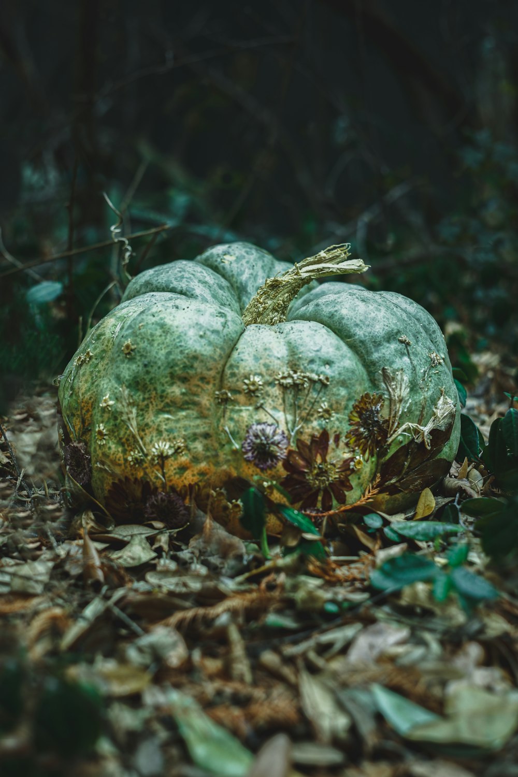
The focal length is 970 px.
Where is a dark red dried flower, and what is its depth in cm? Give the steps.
Position in the image: (316, 474)
Endpoints: (300, 440), (331, 508)
Size in the image = sqrt((331 - 300)**2 + (508 - 440)**2) = 75 px
True size ~ 5.7 cm
Distance from the camera = focal length * true size / size in the image = 970 * 5.7 / 75 = 73.7 cm
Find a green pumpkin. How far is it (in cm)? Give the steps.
Position in the image: (261, 385)
Endpoints: (62, 376), (457, 394)
Size in the image = sqrt((457 - 62)**2 + (394 - 376)**2) = 395 px
True size ~ 31.0 cm
Distance from the camera = focal length * true size / size in the image = 970 * 31.0 / 395 = 76.1 cm
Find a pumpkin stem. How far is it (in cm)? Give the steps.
Position in the image: (297, 281)
Endpoints: (244, 318), (349, 246)
Size in the image = sqrt((349 - 244)**2 + (318 - 246)**2) = 127 px
True size ~ 11.0 cm
Distance from the camera = focal length * true size / size in the image = 970 * 11.0 / 127 = 84.0 cm
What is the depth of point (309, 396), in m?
0.74
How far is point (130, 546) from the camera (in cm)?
72.3
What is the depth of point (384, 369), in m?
0.77
